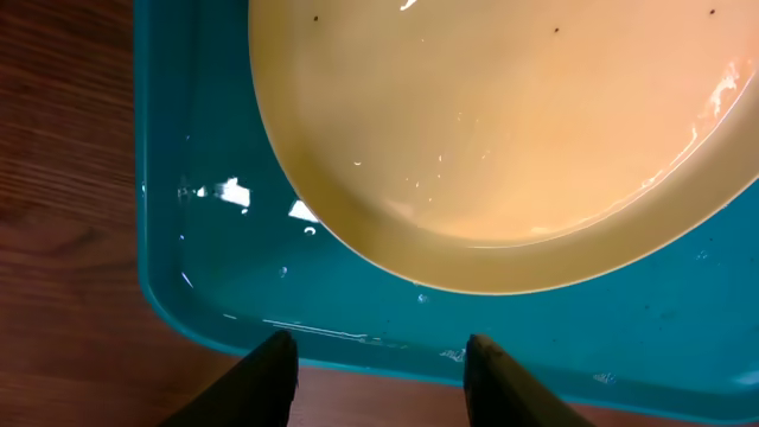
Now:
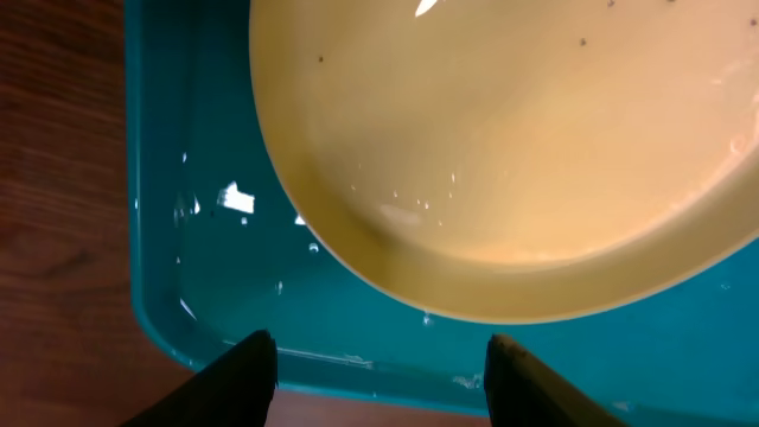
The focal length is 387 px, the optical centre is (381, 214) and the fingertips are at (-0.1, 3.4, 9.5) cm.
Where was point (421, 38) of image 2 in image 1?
[407, 26]
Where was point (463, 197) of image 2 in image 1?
[452, 177]
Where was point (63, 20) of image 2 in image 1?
[74, 8]
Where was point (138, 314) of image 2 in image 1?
[146, 290]
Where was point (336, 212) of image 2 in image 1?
[331, 190]
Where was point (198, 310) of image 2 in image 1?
[203, 287]
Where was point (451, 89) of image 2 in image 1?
[436, 75]
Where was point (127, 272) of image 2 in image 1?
[134, 250]
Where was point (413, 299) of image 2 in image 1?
[409, 275]
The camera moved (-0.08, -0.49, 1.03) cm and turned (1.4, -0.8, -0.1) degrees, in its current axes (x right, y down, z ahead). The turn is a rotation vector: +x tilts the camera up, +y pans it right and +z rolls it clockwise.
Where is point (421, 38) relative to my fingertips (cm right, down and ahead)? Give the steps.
In image 1: (407, 26)
Lens distortion: small
With the camera's turn undone = (407, 26) rotated by (-1.4, 0.8, 0.1) degrees = (412, 37)
Parallax in x = 412 − 421 = -9 px, too small to triangulate
Depth by eye ≈ 11.7 cm
Right of the camera = (x − centre x) × depth ÷ focal length = (421 − 381) × 11.7 ÷ 387 = 1.2 cm
Down from the camera = (y − centre y) × depth ÷ focal length = (38 − 214) × 11.7 ÷ 387 = -5.3 cm
Offset = (right, down, depth) − fingertips = (1.2, -5.3, 11.7) − (-0.1, 3.4, 9.5) = (1.3, -8.7, 2.2) cm
Between the fingers? no
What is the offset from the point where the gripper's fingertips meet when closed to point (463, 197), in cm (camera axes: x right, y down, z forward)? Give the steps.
In image 1: (452, 177)
Lens distortion: small, but there's too little parallax to triangulate reliably
Depth by eye ≈ 14.9 cm
Right of the camera = (x − centre x) × depth ÷ focal length = (463 − 381) × 14.9 ÷ 387 = 3.2 cm
Down from the camera = (y − centre y) × depth ÷ focal length = (197 − 214) × 14.9 ÷ 387 = -0.7 cm
Offset = (right, down, depth) − fingertips = (3.2, -0.7, 14.9) − (-0.1, 3.4, 9.5) = (3.3, -4.1, 5.4) cm
Between the fingers? no
